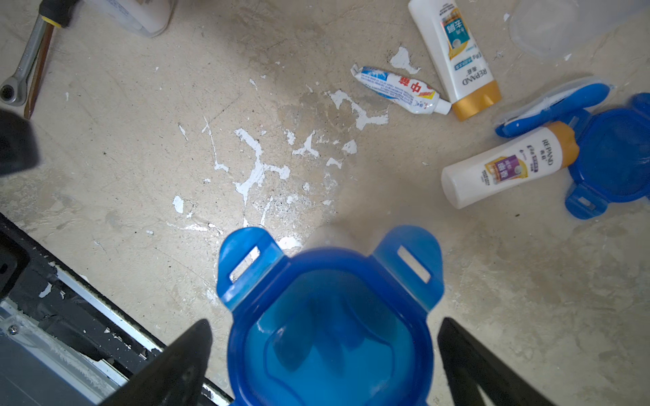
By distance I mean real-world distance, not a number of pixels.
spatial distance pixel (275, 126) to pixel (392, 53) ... 0.14 m
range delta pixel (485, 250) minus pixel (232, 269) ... 0.14 m
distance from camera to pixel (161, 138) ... 0.24 m
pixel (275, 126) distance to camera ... 0.24 m
